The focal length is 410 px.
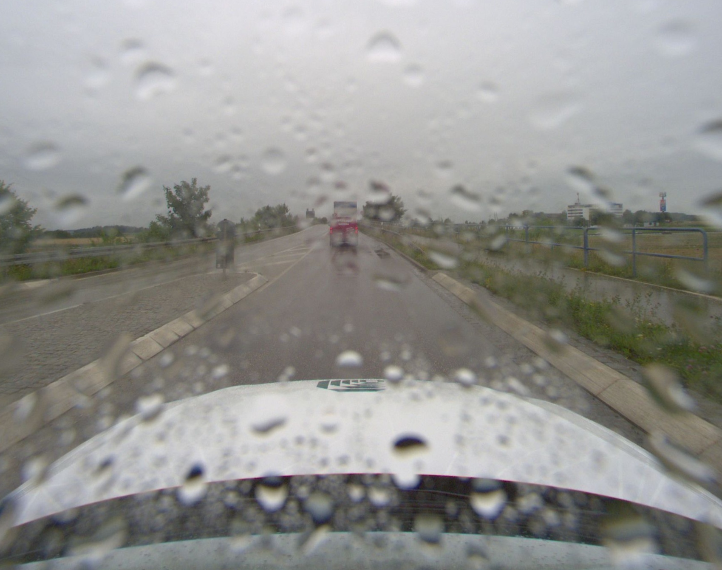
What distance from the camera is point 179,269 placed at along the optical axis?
51.1 ft

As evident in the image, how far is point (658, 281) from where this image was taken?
29.9ft

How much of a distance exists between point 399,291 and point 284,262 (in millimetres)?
8434

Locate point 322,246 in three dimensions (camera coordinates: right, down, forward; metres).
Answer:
(-2.51, -2.55, 27.05)

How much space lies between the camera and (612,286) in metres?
9.00

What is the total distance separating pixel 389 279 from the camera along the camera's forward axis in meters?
11.7

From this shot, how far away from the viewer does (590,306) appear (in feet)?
20.7

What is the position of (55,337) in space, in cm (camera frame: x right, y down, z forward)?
(-384, 64, 519)

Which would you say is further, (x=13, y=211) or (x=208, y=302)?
(x=13, y=211)

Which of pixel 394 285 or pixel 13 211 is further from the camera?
pixel 13 211

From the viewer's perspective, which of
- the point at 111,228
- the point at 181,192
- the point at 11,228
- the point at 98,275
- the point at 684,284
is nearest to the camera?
the point at 684,284

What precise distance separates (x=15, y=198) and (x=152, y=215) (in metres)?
11.5

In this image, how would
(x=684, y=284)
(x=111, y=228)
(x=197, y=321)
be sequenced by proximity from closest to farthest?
(x=197, y=321)
(x=684, y=284)
(x=111, y=228)

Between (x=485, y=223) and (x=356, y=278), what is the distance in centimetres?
938

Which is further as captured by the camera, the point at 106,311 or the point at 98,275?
the point at 98,275

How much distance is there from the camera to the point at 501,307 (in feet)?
23.2

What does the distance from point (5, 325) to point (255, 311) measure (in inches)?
143

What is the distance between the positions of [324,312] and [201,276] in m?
5.47

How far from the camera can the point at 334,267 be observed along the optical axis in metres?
25.9

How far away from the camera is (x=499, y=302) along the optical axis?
7.31 metres

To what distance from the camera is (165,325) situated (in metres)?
5.86

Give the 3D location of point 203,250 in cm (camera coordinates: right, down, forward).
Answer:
(-883, -189, 2272)

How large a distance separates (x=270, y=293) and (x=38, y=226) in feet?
47.4
